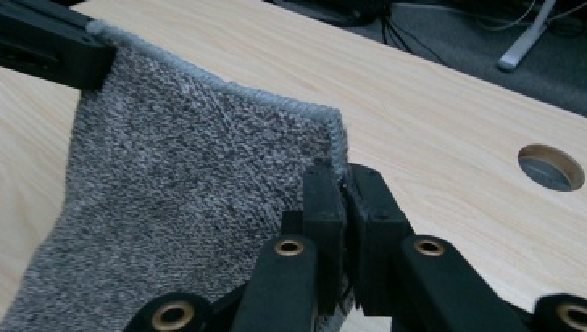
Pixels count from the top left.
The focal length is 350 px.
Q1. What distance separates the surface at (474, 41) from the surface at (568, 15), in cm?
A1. It comes to 53.7cm.

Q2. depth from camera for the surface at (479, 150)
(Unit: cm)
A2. About 28.4cm.

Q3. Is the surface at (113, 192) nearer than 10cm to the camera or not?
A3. nope

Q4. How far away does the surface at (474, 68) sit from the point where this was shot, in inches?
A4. That's 56.2in.

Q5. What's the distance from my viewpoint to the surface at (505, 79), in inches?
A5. 54.2in or so.

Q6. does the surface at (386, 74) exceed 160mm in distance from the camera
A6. yep

